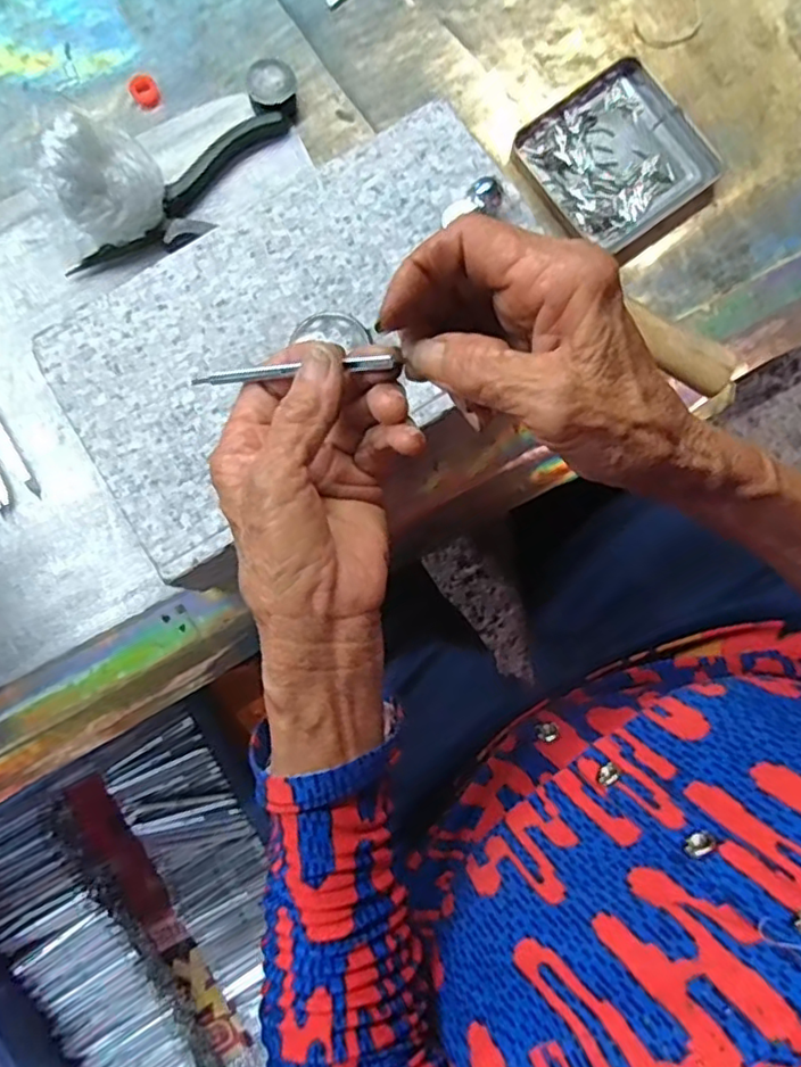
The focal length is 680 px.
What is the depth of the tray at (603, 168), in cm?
42.4
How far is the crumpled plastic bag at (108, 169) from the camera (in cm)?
38.9
